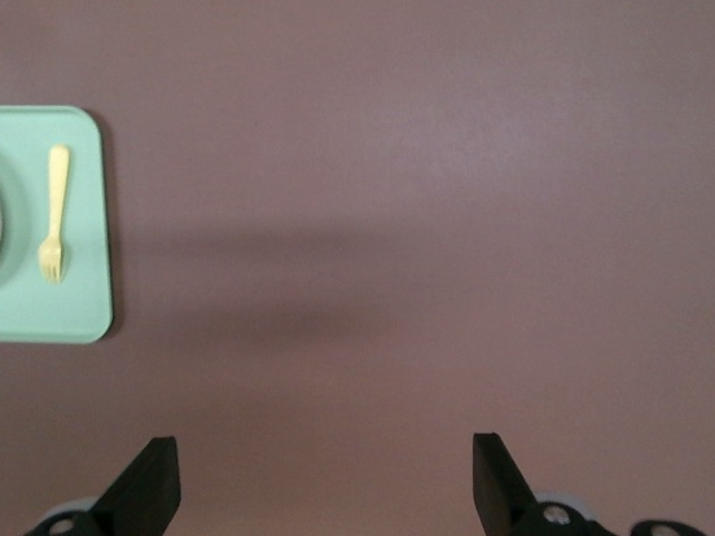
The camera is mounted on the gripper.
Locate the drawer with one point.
I don't see any drawer in this image.
